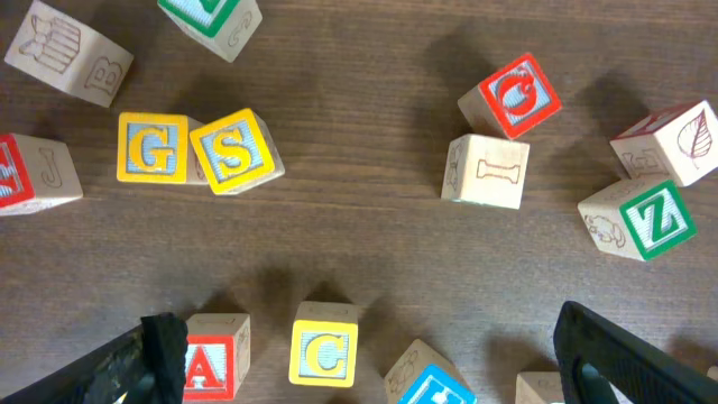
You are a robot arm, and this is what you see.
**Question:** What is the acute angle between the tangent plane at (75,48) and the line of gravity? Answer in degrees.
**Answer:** Roughly 86 degrees

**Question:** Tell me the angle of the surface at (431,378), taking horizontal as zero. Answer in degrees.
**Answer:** Roughly 2 degrees

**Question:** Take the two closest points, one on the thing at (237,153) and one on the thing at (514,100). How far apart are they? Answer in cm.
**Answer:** Roughly 9 cm

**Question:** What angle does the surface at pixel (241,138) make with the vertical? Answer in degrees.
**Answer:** Roughly 87 degrees

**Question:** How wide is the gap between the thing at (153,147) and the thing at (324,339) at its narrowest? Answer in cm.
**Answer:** Roughly 7 cm

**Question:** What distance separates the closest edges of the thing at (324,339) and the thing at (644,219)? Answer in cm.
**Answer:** Roughly 13 cm

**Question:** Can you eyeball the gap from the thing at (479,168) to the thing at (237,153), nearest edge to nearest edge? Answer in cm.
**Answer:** Roughly 8 cm

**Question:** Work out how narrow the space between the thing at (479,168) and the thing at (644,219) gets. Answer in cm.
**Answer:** Roughly 5 cm

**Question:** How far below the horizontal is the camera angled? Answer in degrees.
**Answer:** Roughly 87 degrees

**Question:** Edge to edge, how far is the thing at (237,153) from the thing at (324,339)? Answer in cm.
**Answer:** Roughly 6 cm

